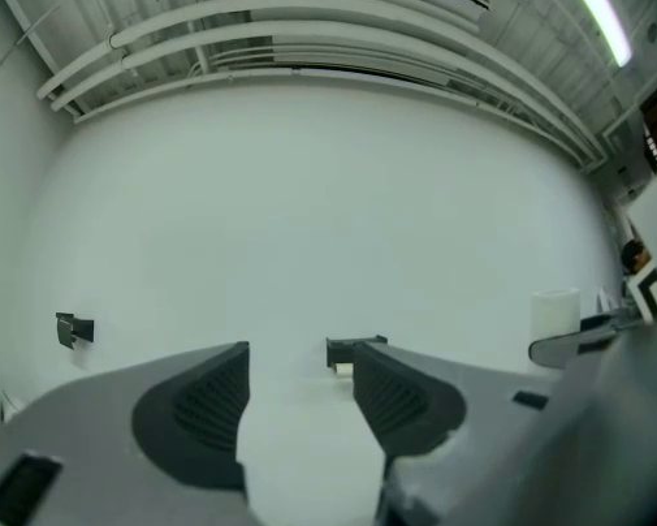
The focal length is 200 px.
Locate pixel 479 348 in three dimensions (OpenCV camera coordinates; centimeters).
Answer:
(62.7, 35.9, 69.0)

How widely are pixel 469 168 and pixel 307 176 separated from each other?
0.909 meters

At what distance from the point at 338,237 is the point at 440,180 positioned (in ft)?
2.014

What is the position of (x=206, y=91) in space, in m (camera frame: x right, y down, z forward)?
(-0.735, -1.050, 0.811)

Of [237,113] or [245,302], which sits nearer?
[245,302]

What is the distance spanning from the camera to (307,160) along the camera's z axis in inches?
30.15

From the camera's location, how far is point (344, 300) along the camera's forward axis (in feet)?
2.138

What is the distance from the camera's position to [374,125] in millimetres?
881

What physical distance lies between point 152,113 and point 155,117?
2.70 inches

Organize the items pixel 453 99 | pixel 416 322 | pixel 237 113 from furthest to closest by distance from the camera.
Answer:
pixel 453 99 > pixel 237 113 > pixel 416 322

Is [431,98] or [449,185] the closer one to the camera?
[449,185]

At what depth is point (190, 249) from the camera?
0.615 m

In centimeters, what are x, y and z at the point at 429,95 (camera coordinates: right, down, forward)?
(76.5, -118.2, 106.2)

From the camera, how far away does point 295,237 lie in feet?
2.215

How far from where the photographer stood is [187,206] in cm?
64.7

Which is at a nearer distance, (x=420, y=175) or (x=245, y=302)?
(x=245, y=302)

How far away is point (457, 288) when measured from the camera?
2.384ft

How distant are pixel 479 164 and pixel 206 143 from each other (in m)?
1.501

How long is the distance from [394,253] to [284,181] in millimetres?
509

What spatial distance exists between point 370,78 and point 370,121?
36.9cm

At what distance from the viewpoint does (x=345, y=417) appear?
1.882 feet

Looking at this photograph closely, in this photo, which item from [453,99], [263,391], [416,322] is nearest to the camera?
[263,391]

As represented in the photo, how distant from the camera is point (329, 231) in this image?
697 mm
